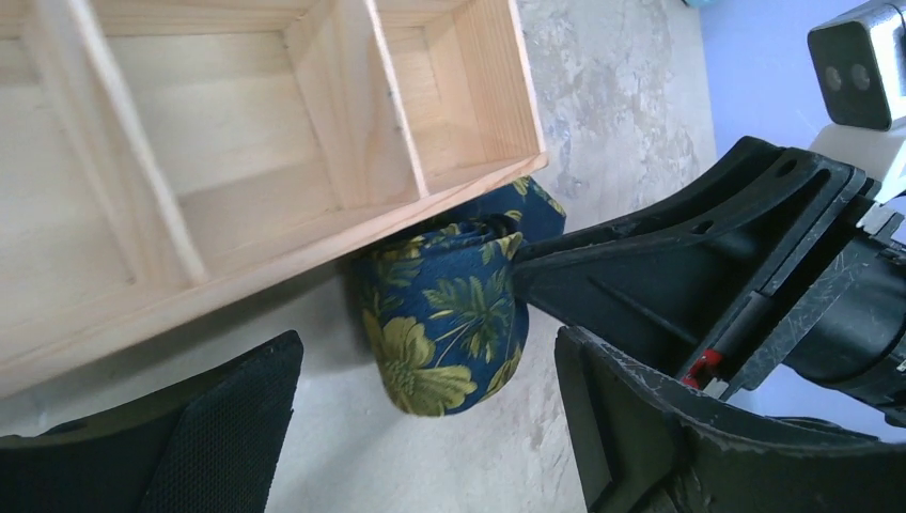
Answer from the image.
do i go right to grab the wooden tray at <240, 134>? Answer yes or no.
no
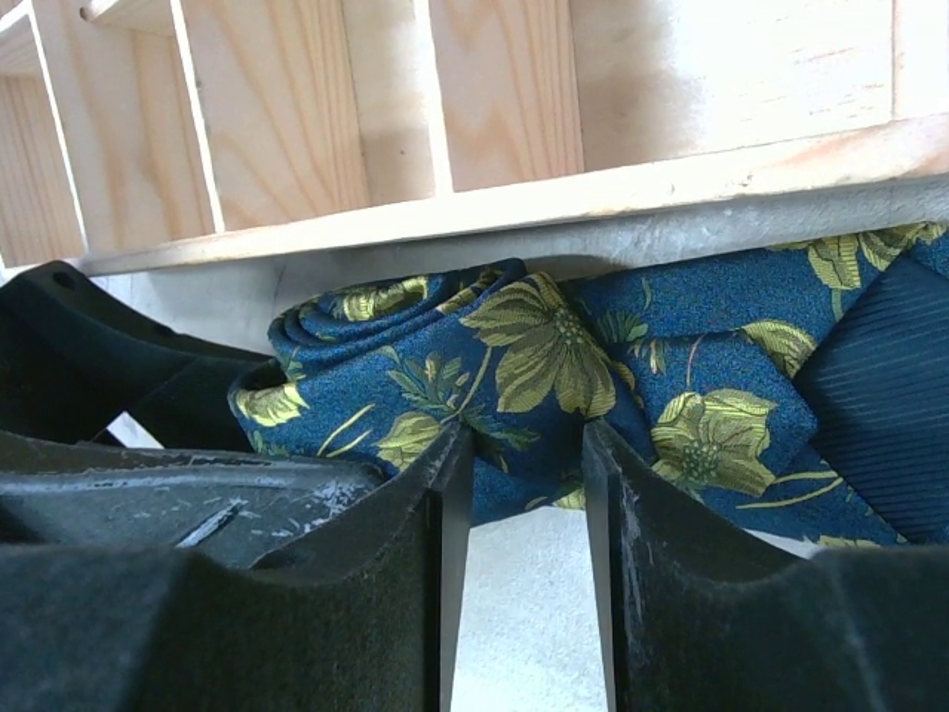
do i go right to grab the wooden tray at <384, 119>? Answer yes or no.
no
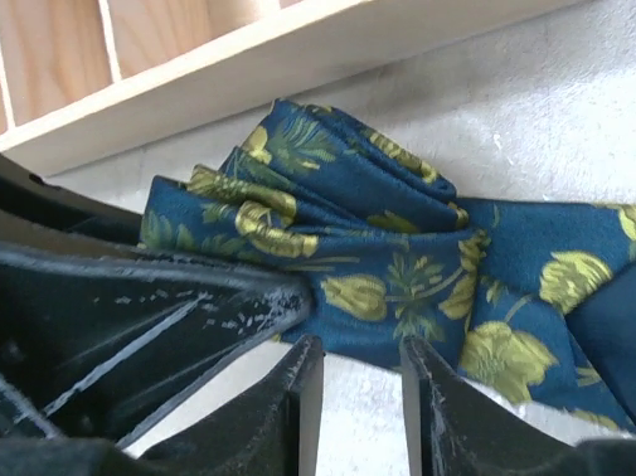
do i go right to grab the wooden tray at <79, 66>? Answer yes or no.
no
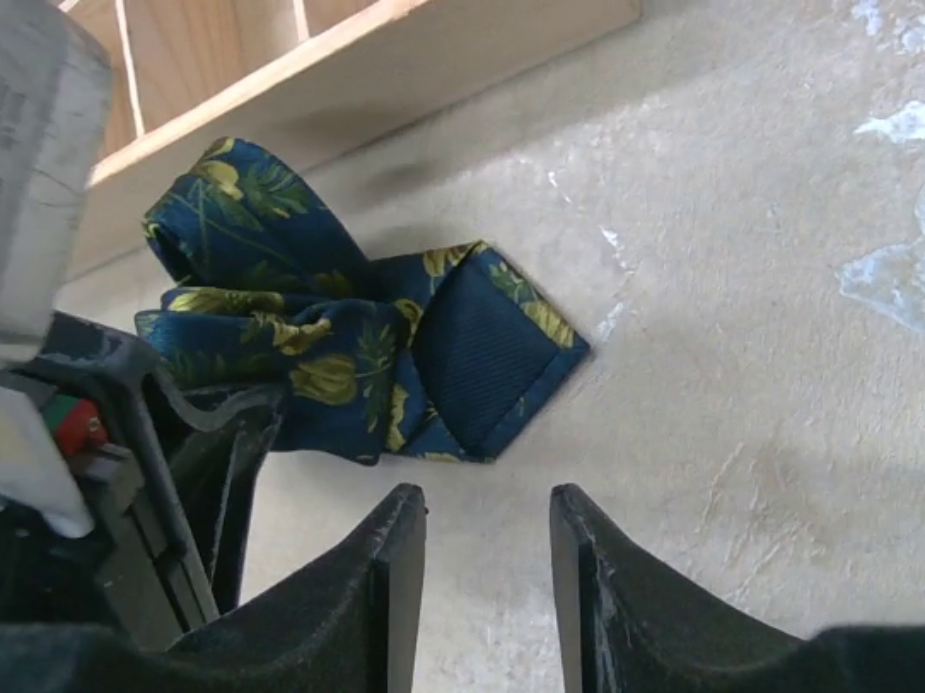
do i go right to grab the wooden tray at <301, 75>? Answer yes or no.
no
